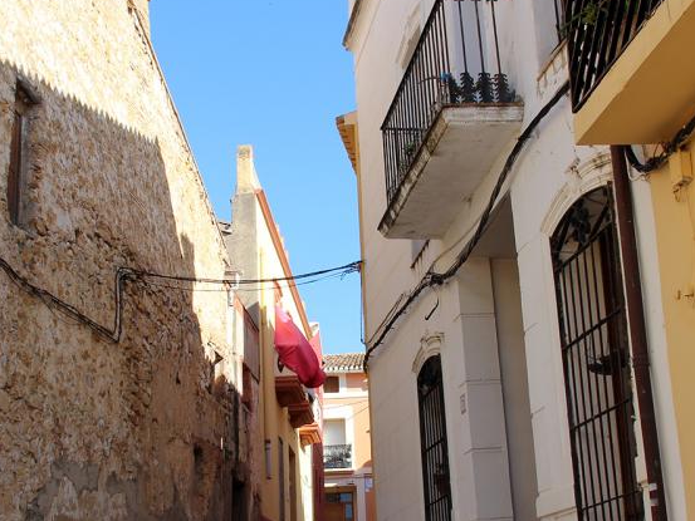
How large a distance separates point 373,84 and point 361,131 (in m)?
0.98

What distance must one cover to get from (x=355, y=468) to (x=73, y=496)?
113 ft

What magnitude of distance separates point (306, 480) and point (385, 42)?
85.2 ft

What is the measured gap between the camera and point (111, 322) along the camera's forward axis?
45.2 ft

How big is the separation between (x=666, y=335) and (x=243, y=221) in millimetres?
23176

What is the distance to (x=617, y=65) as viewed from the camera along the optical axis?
5.31m

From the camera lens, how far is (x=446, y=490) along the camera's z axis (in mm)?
10446

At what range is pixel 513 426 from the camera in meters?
9.34

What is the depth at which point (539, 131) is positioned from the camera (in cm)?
779

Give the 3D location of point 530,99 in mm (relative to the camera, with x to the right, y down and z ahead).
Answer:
(1279, -1118, 7919)

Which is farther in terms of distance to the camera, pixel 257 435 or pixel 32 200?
pixel 257 435

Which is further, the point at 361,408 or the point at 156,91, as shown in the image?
the point at 361,408

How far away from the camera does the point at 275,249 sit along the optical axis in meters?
32.8

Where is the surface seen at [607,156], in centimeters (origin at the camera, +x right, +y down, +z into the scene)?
(151, -60, 658)

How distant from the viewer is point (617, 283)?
6626 mm

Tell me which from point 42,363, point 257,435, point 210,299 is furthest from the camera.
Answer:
point 257,435

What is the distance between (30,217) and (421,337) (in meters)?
4.23

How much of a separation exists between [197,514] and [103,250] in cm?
621

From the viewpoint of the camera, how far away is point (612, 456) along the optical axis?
6.65 metres

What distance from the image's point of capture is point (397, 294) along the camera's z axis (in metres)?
12.7

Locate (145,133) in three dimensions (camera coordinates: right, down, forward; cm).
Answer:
(-302, -188, 1649)

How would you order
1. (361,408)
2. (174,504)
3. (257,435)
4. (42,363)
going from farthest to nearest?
(361,408) → (257,435) → (174,504) → (42,363)

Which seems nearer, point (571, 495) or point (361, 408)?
point (571, 495)
